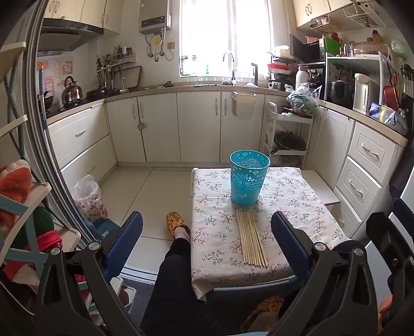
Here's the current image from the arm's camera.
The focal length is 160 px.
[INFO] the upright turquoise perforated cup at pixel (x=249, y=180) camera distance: 47.1 centimetres
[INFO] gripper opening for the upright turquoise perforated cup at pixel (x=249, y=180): 11.3 centimetres
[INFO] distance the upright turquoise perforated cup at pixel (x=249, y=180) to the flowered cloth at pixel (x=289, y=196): 23.6 centimetres
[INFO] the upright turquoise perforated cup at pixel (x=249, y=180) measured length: 19.8 centimetres
